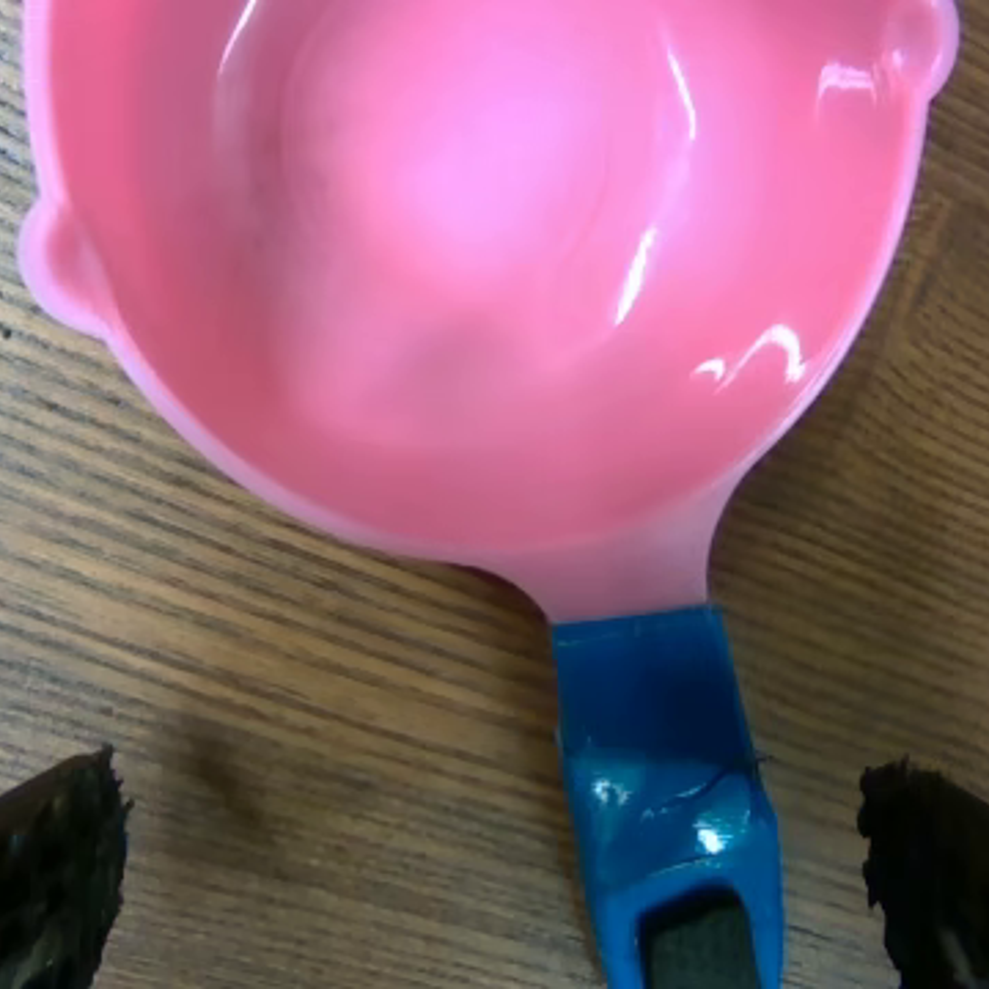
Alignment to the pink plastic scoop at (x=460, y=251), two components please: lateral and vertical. 0.006 metres left / 0.053 metres up
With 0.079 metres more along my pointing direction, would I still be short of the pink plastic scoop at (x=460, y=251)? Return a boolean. false
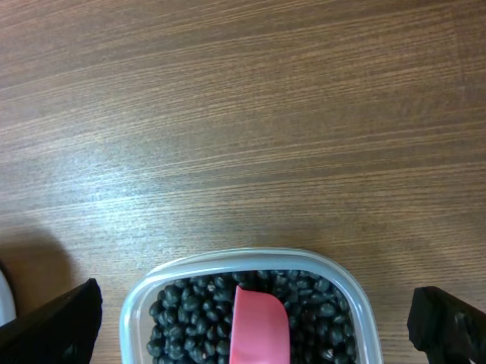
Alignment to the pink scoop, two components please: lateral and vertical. 0.001 metres left / 0.086 metres down
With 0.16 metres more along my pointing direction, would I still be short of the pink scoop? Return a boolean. false
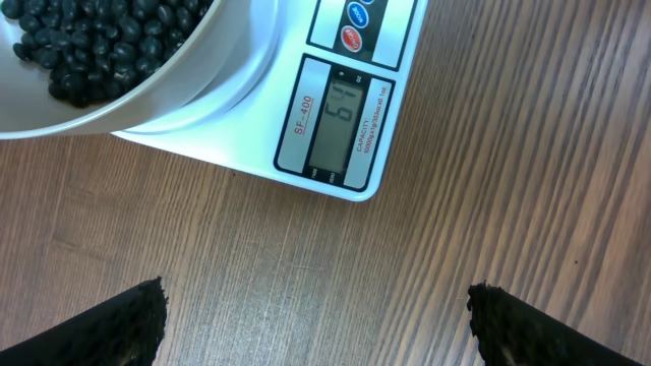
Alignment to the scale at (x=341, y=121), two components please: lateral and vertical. 0.009 metres right / 0.021 metres up
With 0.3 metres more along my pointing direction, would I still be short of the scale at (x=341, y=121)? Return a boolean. false
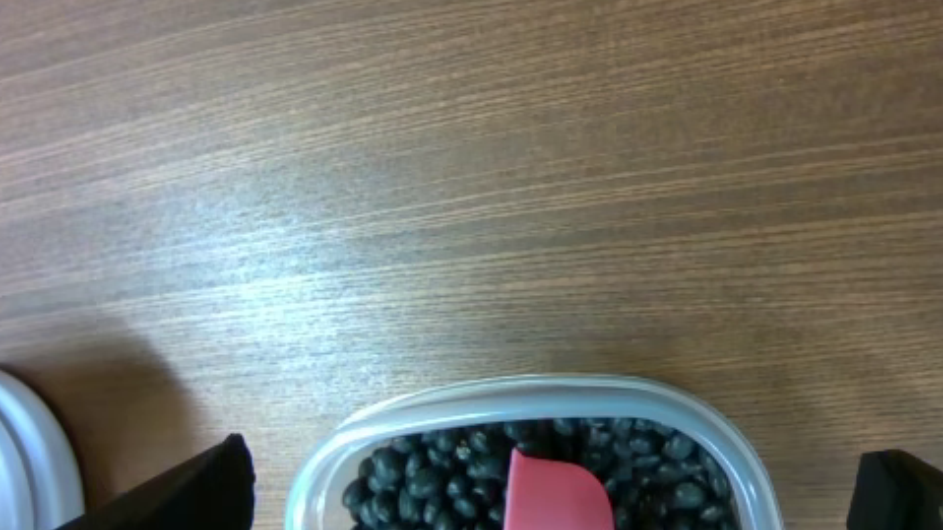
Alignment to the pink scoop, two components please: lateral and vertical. 0.003 metres left / 0.084 metres down
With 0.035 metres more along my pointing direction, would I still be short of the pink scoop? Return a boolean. true
